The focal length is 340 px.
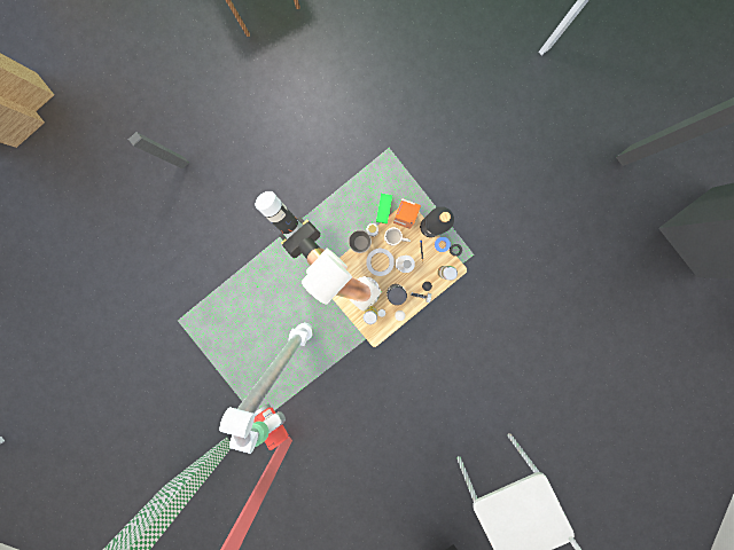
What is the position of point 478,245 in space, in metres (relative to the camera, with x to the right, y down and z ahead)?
(0.751, -0.196, 2.296)

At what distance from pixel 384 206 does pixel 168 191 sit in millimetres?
1792

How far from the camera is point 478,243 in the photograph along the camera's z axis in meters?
2.295

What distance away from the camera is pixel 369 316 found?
1.271 metres

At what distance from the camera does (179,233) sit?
93.43 inches

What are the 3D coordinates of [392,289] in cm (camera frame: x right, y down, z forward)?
(9.5, 5.3, 126.3)

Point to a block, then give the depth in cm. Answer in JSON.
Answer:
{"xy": [384, 209], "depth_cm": 135.3}

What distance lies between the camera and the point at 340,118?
7.539 ft

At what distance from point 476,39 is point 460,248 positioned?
5.651ft

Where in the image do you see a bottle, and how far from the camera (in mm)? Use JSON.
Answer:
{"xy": [278, 213], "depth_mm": 1154}

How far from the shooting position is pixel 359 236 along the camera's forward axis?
1390mm

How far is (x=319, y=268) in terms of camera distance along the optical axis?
884 mm

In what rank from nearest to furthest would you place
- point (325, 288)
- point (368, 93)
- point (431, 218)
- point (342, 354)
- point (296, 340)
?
1. point (325, 288)
2. point (431, 218)
3. point (296, 340)
4. point (342, 354)
5. point (368, 93)

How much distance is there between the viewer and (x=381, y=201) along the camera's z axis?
135.2 cm

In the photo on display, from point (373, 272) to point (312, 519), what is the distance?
208.6 centimetres

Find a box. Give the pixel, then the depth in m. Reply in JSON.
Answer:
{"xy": [406, 213], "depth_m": 1.201}

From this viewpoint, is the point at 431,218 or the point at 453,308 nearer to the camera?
the point at 431,218

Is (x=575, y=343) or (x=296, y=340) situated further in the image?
(x=575, y=343)

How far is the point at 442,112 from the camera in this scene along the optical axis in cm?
227.0

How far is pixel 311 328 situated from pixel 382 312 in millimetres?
297
